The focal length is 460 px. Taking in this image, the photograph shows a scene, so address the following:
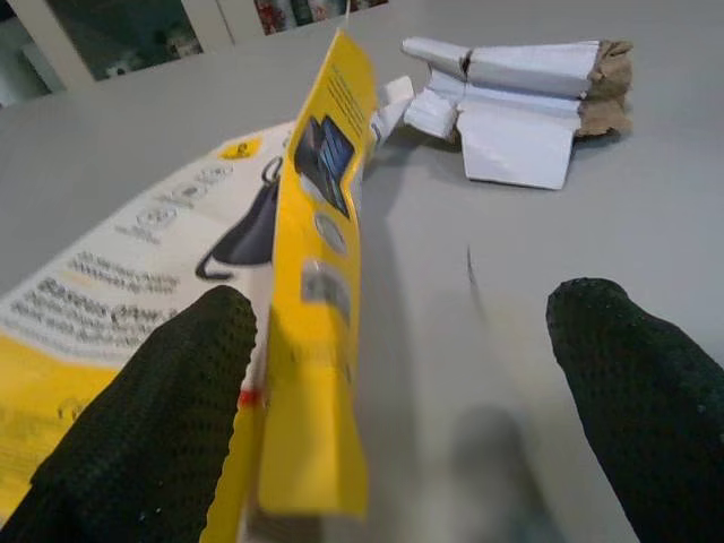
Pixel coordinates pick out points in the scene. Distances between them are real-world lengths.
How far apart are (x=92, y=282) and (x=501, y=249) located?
0.140 metres

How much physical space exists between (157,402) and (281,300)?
5.3 cm

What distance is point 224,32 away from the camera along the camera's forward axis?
2.720 ft

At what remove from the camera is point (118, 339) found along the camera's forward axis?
0.432 feet

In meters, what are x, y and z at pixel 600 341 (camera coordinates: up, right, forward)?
(-0.012, 0.040, 0.079)

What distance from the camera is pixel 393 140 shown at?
247 mm

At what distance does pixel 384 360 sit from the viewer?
5.60 inches

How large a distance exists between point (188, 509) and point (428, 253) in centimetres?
12.6

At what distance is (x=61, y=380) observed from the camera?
0.121m

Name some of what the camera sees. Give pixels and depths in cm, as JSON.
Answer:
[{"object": "yellow package", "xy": [322, 329], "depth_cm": 11.0}]

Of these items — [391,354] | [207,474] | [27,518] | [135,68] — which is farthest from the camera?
[135,68]

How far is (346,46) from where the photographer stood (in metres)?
0.196

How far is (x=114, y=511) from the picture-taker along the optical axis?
54mm

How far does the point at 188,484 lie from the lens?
6.6 cm

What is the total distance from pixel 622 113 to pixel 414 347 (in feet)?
0.483

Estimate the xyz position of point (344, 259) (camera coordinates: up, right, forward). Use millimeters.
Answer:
(3, -7, 136)

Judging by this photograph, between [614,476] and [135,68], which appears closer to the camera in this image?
[614,476]

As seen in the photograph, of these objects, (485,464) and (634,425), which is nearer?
(634,425)
